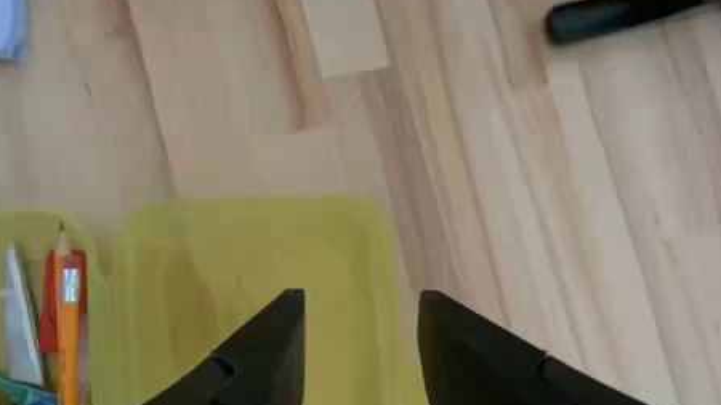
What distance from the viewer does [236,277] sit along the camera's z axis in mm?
286

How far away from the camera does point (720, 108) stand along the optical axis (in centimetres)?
39.2

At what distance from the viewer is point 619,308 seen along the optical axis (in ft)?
1.17

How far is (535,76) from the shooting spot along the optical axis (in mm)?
355

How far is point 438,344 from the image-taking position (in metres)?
0.09

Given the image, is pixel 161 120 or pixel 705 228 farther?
pixel 705 228

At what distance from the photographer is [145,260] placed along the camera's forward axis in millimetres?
270

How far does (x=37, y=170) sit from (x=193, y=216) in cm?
8.5

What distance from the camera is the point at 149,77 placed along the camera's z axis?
28.6 cm

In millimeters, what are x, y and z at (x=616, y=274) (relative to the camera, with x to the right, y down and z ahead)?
(169, 48, 358)

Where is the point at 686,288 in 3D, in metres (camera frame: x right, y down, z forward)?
(0.224, 0.060, 0.373)

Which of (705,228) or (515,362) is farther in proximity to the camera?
(705,228)

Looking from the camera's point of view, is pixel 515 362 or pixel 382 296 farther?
pixel 382 296

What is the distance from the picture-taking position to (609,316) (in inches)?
13.90

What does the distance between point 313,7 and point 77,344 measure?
9.19 inches

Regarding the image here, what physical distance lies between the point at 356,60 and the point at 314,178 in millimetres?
79

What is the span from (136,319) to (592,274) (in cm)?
28.5

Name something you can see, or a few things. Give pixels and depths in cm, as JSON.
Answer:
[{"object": "orange pencil", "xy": [66, 328], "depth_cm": 24.4}]
